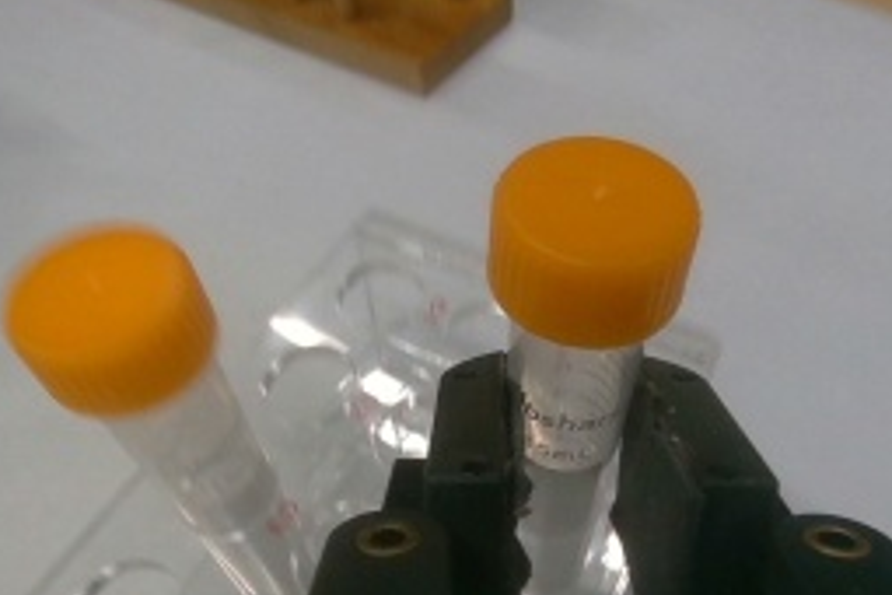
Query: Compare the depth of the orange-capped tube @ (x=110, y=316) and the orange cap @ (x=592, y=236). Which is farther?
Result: The orange-capped tube
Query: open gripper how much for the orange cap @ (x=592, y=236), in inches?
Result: About 0.6 in
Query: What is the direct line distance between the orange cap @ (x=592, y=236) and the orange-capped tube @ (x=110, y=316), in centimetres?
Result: About 5.4 cm
